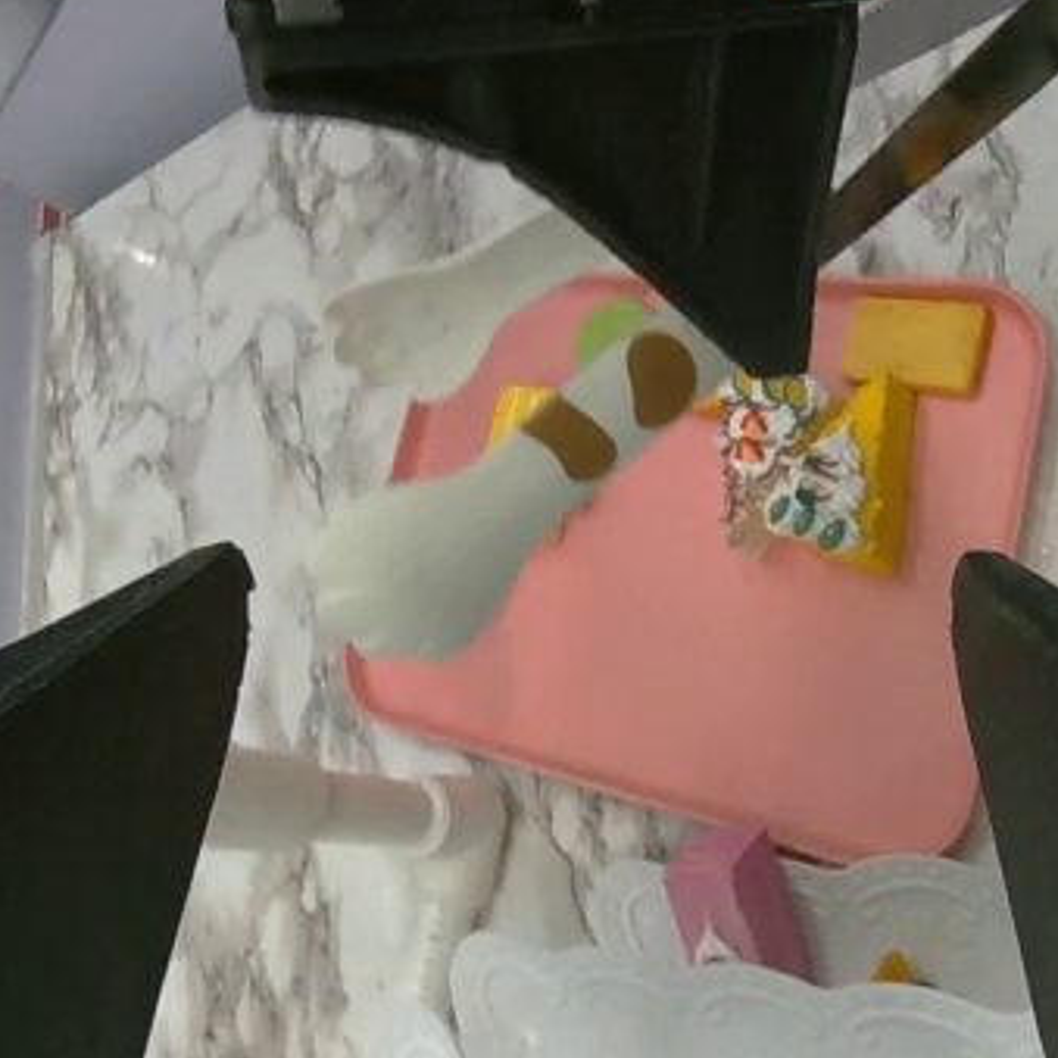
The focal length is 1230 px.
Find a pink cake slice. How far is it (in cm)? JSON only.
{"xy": [728, 894], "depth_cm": 40.4}
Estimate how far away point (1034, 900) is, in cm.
11.8
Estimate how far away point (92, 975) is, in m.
0.108
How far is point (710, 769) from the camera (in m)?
0.477
